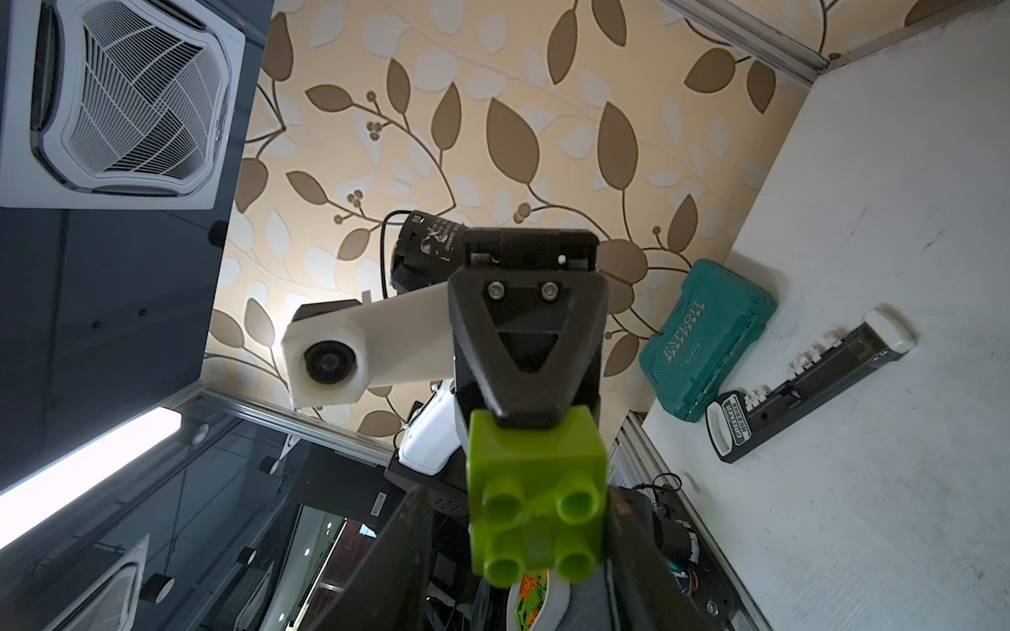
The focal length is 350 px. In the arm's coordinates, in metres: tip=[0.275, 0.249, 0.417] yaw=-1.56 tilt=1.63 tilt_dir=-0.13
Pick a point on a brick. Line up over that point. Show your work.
Brick: pixel (538, 508)
Going straight down, the gripper lands: right of the picture
Offset right in the picture ≈ 0.011 m, after correcting for the viewing angle (in raw pixels, the point is left of the landing spot)
Offset up in the picture ≈ -0.009 m
Picture right, in the arm's axes = (cos(yaw), sin(yaw)) = (cos(-1.56), sin(-1.56)) = (0.011, -1.000)
Picture up, in the arm's axes = (-sin(yaw), cos(yaw)) = (1.000, 0.011)
Move = offset right × picture right + offset up × picture up = 0.011 × (0.011, -1.000) + (-0.009) × (1.000, 0.011) = (-0.009, -0.011) m
Goal = tip + move = (0.275, 0.249) + (-0.009, -0.011) = (0.266, 0.238) m
Length of the move = √((-0.009)² + (-0.011)²) = 0.014 m
Lined up before moving (within 0.02 m)? 0.014 < 0.02, so yes
